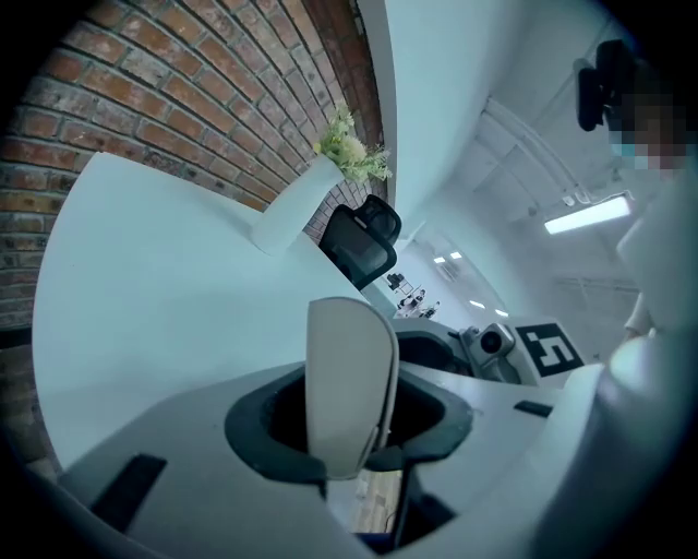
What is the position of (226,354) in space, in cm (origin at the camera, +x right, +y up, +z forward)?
(-11.8, -7.2, 12.9)

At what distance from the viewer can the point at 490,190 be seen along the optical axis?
2198mm

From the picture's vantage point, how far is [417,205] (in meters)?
2.284

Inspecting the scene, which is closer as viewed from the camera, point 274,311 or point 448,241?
point 274,311

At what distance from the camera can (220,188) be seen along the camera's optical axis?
44.0 cm

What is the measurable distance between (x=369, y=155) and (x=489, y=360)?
387mm

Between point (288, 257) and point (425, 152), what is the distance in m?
1.320

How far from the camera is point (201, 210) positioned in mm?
248

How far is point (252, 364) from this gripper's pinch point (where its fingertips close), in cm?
11.6

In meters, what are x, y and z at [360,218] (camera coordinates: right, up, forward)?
(0.061, 0.325, 0.850)

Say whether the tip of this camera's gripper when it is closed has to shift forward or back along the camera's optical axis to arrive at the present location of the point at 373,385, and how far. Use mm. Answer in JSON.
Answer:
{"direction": "back", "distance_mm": 36}

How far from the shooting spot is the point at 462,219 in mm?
2515

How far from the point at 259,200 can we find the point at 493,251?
3519mm

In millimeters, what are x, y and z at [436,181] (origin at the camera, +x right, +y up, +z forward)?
(1248, 1391, 1982)

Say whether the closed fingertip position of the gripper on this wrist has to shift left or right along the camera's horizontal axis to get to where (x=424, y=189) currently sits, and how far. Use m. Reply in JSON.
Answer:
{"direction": "right", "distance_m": 0.975}

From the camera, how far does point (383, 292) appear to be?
4.940 feet

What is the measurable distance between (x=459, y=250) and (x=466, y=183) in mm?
1284

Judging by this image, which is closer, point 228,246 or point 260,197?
point 228,246

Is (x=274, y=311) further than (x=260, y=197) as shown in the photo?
No

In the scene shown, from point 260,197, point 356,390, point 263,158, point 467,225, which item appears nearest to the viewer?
point 356,390

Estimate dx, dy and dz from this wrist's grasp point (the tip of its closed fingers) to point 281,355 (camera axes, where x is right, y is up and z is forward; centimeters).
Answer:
(-8.9, -3.8, 7.0)

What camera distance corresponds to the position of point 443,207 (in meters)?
2.576

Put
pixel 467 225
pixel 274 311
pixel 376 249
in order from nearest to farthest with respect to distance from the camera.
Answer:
1. pixel 274 311
2. pixel 376 249
3. pixel 467 225

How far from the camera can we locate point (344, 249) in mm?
943

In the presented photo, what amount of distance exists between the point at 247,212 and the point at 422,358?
540mm

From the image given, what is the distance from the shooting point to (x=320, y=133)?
1.779 ft

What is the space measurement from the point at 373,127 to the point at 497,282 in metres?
3.270
